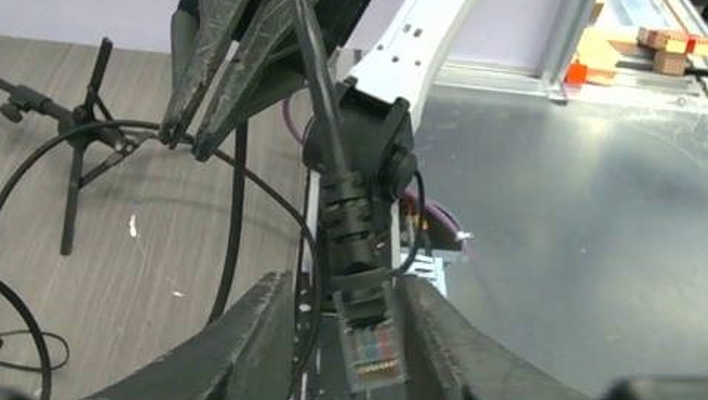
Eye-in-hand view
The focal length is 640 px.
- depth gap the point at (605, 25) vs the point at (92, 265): 38.5 cm
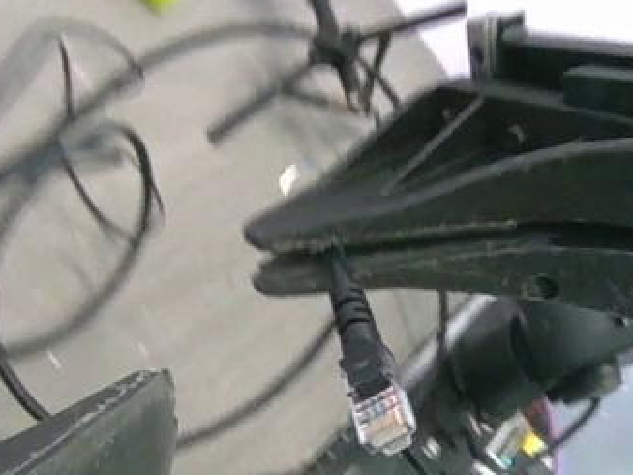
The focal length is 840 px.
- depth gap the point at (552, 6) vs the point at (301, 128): 13.0 cm
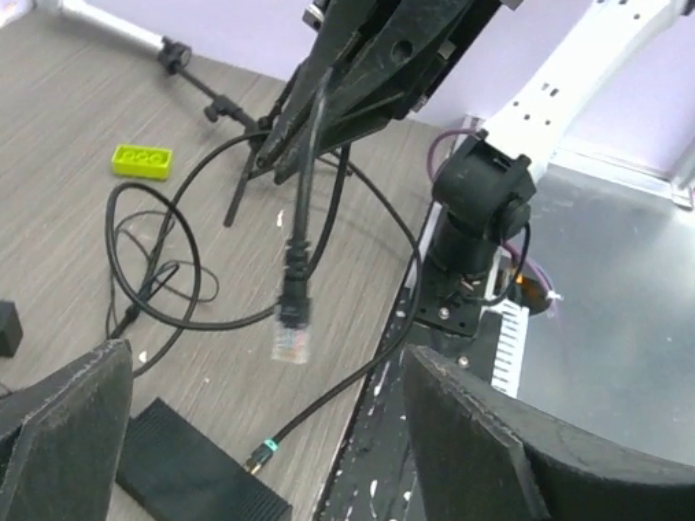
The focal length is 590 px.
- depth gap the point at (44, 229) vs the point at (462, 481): 49.4 cm
